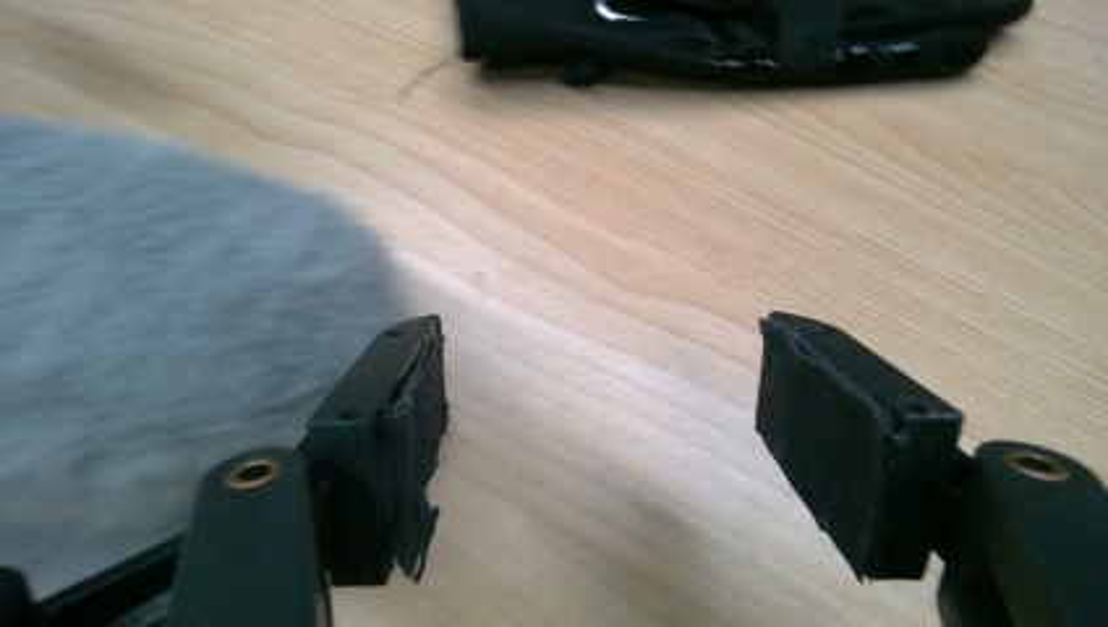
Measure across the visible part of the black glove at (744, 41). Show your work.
True size ≈ 19.2 cm
Edge pixels: (463, 41), (986, 41)
Apparent size = 986 - 463 = 523 px
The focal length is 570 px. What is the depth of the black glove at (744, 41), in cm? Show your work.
Depth = focal length * true size / apparent size = 570 * 19.2 / 523 = 20.9 cm
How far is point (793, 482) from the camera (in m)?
0.090
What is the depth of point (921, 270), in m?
0.169
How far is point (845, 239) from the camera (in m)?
0.174
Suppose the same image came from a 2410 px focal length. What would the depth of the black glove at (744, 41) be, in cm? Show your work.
Depth = focal length * true size / apparent size = 2410 * 19.2 / 523 = 88.5 cm
